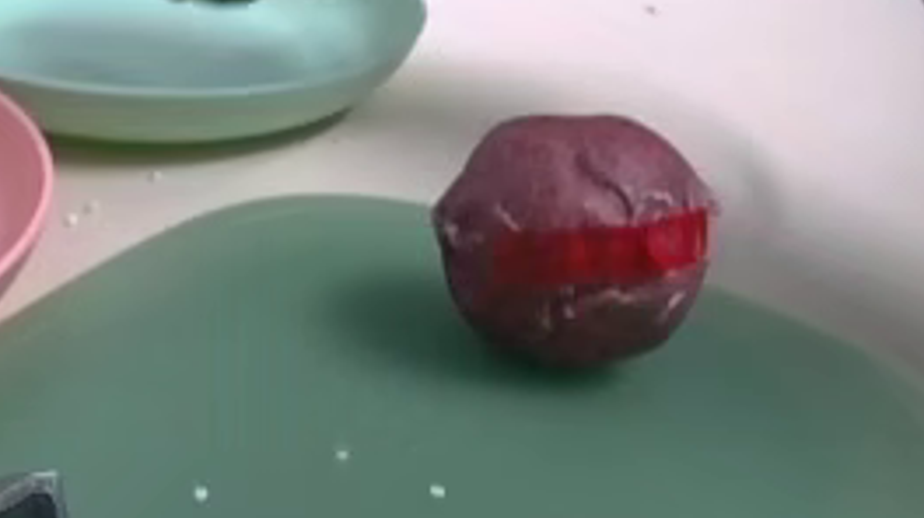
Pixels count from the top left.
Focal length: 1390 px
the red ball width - 5.9 cm
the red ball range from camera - 29.2 cm
